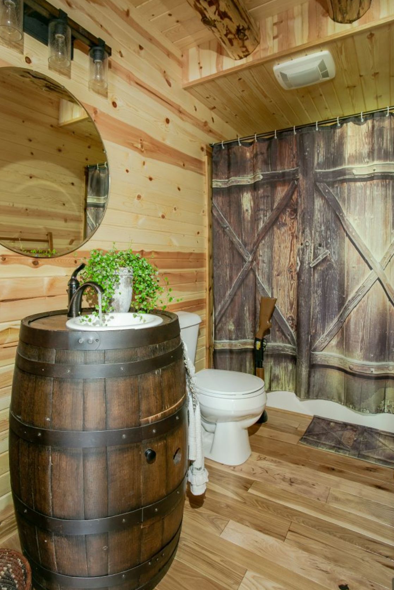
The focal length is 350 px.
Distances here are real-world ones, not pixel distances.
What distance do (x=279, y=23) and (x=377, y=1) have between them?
0.48 m

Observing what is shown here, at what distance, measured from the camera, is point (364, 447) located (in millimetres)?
2089

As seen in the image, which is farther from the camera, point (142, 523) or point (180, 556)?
point (180, 556)

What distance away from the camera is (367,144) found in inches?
84.9

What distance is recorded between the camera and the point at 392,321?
214 centimetres

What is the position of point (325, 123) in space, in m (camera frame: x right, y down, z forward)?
(0.81, -1.09, 2.23)

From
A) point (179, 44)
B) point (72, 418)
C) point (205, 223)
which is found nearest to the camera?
point (72, 418)

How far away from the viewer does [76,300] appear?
1232 millimetres

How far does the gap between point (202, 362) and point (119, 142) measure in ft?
5.30

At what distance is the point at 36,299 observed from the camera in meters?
1.43

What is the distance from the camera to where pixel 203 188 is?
259 centimetres

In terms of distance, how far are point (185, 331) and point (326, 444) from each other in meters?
1.12

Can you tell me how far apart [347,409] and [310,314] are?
2.28 feet

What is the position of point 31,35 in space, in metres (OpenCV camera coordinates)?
(-0.64, -1.00, 1.35)

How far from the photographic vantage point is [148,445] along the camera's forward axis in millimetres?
1047

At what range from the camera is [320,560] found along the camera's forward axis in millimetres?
1296

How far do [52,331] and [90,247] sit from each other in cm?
73

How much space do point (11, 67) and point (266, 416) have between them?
2375 mm

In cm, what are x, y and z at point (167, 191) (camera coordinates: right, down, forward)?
(-19, -65, 218)

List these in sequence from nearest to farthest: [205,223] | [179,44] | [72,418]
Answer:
1. [72,418]
2. [179,44]
3. [205,223]

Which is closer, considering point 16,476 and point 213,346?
point 16,476

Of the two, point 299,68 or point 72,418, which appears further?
point 299,68

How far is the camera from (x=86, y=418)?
0.98 m
